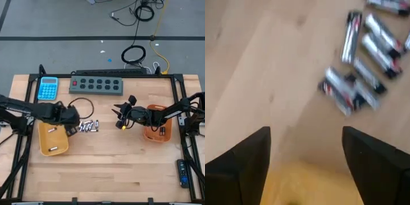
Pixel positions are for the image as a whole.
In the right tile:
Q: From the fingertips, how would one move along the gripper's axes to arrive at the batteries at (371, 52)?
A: 0.066 metres right, 0.042 metres up, 0.087 metres forward
